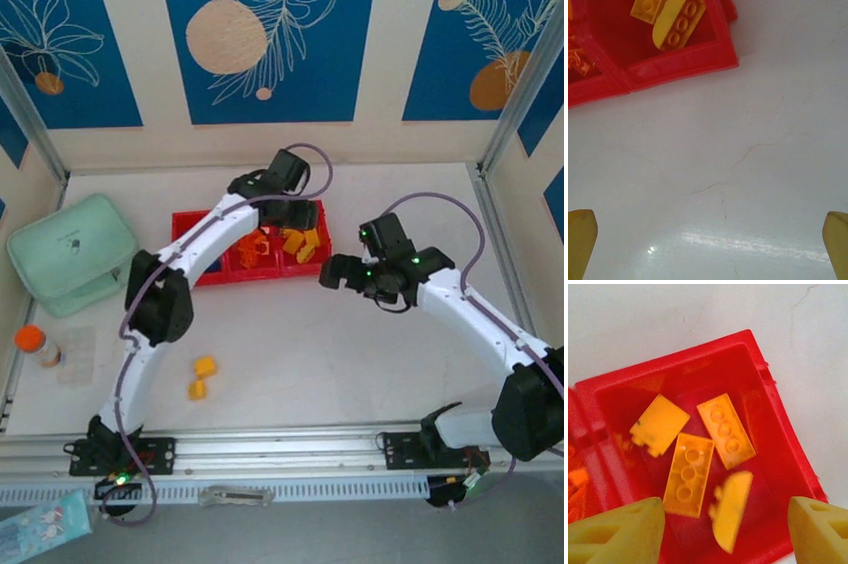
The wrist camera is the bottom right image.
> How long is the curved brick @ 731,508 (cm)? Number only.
5.7
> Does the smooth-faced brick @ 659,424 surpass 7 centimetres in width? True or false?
False
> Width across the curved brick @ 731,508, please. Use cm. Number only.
2.7
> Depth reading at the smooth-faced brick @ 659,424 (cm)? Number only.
18.3
